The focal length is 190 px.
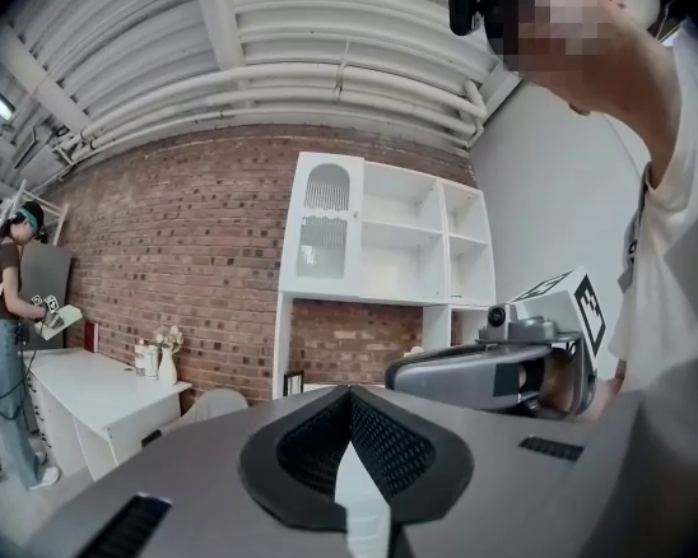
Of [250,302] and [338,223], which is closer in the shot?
[338,223]

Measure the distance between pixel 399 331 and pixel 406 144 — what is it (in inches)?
53.87

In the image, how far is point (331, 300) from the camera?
91.1cm

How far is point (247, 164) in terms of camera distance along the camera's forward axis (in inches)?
42.96

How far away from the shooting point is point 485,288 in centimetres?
83.5

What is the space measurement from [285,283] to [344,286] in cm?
21.1

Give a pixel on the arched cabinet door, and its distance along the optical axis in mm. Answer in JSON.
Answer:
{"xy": [324, 219], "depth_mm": 735}

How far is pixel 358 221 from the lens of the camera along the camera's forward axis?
2.459 ft

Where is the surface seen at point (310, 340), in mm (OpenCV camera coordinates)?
(-203, 320, 954)

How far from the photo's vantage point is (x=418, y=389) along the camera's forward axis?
9.6 cm

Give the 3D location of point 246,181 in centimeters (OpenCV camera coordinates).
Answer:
(-64.1, -62.0, 106.7)

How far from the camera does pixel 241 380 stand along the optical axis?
0.864 metres

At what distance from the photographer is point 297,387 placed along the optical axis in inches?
31.64

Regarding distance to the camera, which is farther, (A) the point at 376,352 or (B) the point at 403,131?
(B) the point at 403,131

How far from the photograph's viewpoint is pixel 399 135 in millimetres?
1293

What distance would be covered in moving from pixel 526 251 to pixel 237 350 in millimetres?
1736

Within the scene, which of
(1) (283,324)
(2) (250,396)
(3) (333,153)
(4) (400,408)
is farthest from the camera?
(3) (333,153)

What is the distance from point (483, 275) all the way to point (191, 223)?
5.527 ft

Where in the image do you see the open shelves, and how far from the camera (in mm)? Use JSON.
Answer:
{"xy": [419, 241], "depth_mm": 912}
